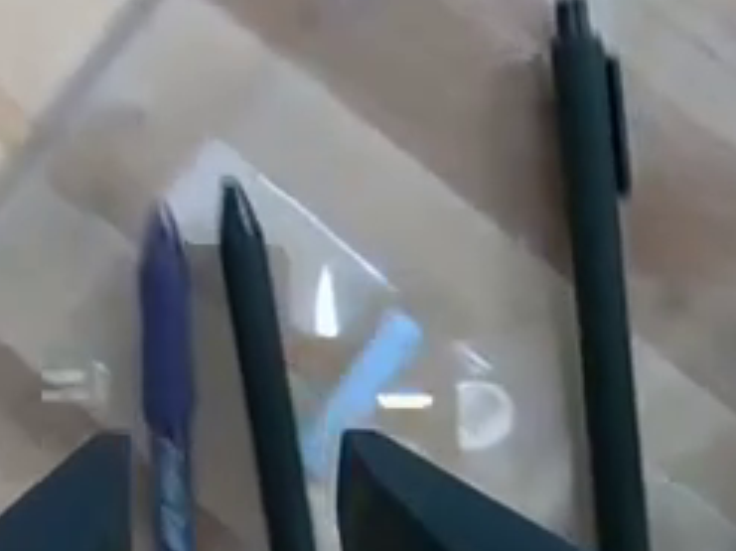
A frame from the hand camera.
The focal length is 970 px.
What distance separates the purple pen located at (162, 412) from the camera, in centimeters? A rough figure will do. Roughly 20 centimeters
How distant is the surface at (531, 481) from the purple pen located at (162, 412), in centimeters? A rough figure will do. Roughly 8 centimeters
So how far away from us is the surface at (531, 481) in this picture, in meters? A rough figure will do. Roughly 0.22 meters
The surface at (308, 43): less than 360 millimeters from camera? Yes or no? Yes
